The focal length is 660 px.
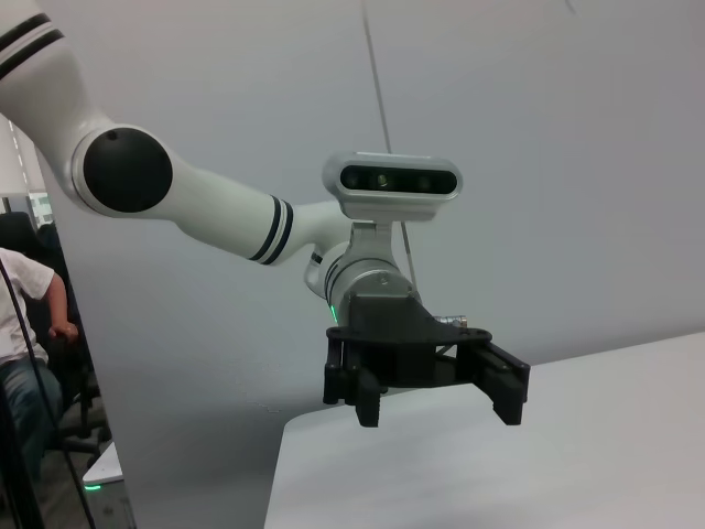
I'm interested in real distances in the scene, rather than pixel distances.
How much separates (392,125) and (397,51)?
3.49 inches

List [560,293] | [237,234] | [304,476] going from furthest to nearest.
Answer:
[560,293] > [304,476] > [237,234]

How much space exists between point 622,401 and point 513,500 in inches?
8.99

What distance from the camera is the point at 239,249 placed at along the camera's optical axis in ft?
1.826

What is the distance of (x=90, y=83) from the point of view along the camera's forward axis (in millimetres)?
816

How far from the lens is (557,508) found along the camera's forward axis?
54.8 centimetres

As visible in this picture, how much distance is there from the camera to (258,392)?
0.887 meters

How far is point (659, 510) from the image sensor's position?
1.715ft

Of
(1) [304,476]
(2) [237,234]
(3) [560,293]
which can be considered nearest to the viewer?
(2) [237,234]

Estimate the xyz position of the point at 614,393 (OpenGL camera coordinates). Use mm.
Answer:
(285, -144, -756)

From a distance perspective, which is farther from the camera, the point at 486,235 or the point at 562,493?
the point at 486,235

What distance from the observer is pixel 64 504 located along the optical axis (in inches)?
81.86

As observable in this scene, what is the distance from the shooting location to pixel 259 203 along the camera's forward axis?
0.549m

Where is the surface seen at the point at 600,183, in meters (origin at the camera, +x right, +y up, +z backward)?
(0.310, 0.107, -0.866)

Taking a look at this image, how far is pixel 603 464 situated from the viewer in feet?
1.994

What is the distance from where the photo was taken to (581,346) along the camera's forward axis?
89.9 cm

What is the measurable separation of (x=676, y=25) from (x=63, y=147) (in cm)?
73.8

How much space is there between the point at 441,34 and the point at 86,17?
42.7cm

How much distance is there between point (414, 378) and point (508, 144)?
50.9 centimetres

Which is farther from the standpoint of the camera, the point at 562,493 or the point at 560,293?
the point at 560,293

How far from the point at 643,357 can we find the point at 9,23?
76.5 cm

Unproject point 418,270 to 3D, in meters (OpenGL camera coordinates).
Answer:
(0.076, -0.006, -0.872)
